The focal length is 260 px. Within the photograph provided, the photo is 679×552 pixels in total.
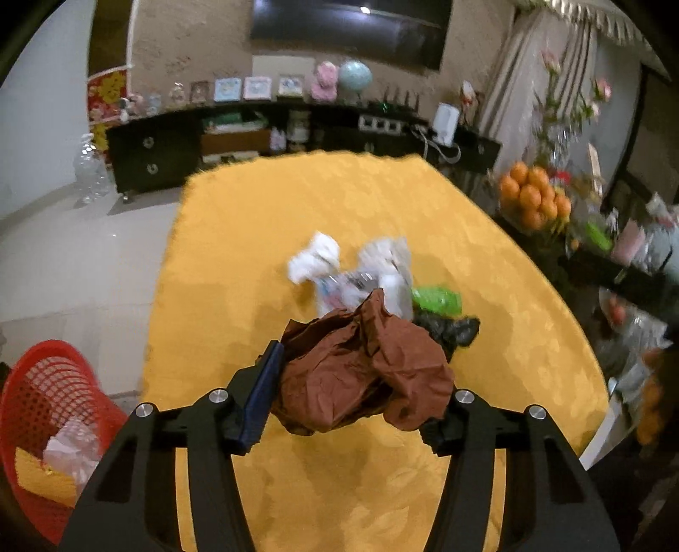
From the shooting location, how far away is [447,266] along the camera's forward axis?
31.5 cm

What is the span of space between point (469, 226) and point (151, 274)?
36.28 inches

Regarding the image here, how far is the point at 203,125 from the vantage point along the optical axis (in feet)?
3.218

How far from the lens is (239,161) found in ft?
3.798

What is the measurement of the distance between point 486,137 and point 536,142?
3.913 ft

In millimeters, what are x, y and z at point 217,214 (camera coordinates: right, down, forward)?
(-167, -92, 322)

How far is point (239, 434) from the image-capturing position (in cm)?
6.1

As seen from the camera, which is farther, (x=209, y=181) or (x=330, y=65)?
(x=330, y=65)

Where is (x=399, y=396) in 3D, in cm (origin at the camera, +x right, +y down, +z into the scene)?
(2.0, 3.7, 7.9)

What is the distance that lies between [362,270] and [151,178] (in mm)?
1317

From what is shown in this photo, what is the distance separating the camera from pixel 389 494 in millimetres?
129

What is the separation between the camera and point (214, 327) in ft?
0.667

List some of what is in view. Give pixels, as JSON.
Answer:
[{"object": "red basket", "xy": [46, 382]}]

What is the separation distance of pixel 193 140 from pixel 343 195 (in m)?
1.043

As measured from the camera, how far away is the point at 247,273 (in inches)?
10.00

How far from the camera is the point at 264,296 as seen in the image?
0.775 ft

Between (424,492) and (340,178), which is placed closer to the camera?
(424,492)

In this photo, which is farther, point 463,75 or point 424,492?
point 463,75
